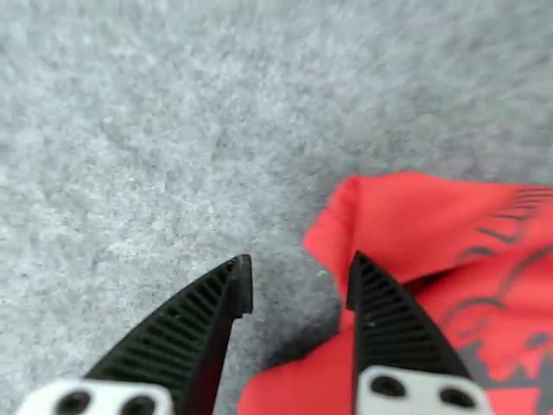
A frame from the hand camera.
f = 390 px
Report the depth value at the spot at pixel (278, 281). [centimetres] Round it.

Somewhere near 16 centimetres.

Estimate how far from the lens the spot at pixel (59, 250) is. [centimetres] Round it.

The depth is 15 centimetres.

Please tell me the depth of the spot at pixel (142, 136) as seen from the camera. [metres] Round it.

It's about 0.14 metres away.

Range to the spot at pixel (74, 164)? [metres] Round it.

0.14 metres from the camera.

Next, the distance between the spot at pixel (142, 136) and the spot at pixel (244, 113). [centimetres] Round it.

Approximately 4 centimetres.

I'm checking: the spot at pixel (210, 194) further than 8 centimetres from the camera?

Yes.

